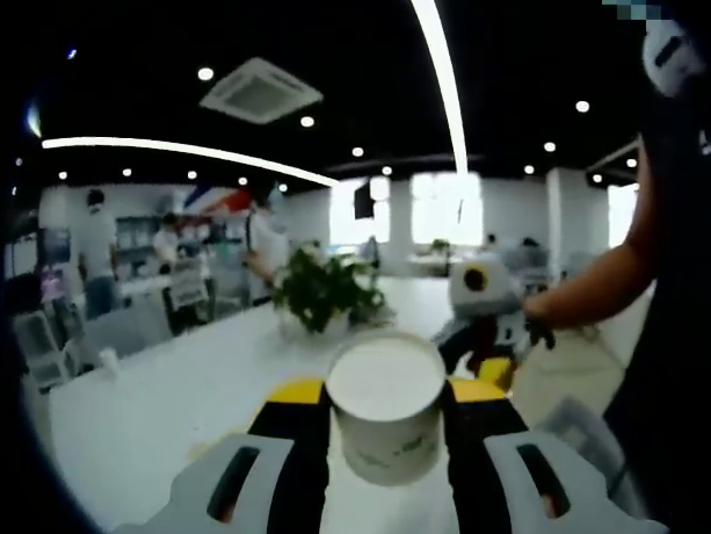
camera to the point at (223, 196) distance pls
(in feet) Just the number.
15.4
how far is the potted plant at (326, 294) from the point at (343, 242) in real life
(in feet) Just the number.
15.7
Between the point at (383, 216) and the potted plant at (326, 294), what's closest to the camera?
potted plant at (326, 294)
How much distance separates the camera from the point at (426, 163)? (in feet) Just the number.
16.1
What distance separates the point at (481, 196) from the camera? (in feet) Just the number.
14.8
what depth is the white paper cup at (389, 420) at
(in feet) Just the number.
0.3
